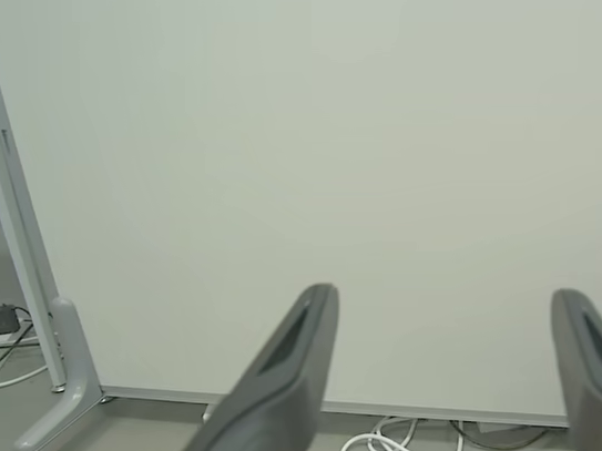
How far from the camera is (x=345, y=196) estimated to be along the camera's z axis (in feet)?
2.437

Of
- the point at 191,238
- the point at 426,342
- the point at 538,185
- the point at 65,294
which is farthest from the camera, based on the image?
the point at 65,294

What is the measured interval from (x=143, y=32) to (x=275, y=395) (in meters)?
0.768

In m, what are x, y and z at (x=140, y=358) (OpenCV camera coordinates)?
(-0.258, 0.221, 0.971)

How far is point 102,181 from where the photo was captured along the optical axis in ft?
2.882

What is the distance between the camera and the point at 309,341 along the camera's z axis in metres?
0.091

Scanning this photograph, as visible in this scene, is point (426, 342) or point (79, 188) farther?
point (79, 188)

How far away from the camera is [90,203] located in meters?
0.898

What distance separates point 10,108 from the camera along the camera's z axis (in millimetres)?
894

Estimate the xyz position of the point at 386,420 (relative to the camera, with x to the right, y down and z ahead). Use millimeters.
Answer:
(137, 330, 893)

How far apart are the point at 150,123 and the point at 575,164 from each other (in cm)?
56.3

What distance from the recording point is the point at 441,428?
0.862 m

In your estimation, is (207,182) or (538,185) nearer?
(538,185)

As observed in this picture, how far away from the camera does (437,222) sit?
2.311 feet

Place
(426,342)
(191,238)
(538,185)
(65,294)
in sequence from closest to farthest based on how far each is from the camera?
1. (538,185)
2. (426,342)
3. (191,238)
4. (65,294)

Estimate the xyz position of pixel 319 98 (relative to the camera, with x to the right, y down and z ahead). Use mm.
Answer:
(25, -158, 714)

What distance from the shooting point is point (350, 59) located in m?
0.684

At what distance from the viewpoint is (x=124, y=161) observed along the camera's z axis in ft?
2.797

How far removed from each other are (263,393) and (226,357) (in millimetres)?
852

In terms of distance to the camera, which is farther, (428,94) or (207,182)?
(207,182)

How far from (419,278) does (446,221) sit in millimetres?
93

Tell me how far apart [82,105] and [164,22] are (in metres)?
0.176

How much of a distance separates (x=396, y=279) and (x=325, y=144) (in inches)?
8.06
